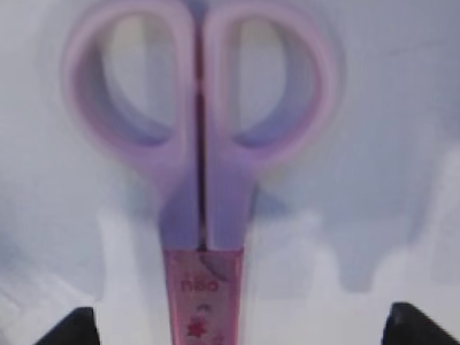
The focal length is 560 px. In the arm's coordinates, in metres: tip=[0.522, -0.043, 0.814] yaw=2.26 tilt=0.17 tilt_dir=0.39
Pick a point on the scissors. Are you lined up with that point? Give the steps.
Scissors: at (202, 247)
Spot straight below the gripper: (239, 282)
Error right in the picture ≈ -0.009 m
Error up in the picture ≈ 0.010 m
Picture right, in the arm's axes = (cos(yaw), sin(yaw)) = (cos(2.26), sin(2.26)) = (-0.636, 0.772)
Picture up, in the arm's axes = (-sin(yaw), cos(yaw)) = (-0.772, -0.636)
Move = error right × picture right + error up × picture up = -0.009 × (-0.636, 0.772) + 0.010 × (-0.772, -0.636) = (-0.002, -0.013) m
New position = tip + move = (0.522, -0.043) + (-0.002, -0.013) = (0.520, -0.056) m
Distance to move = √((-0.002)² + (-0.013)²) = 0.013 m
Lined up (within 0.02 m)? 0.013 < 0.02, so yes
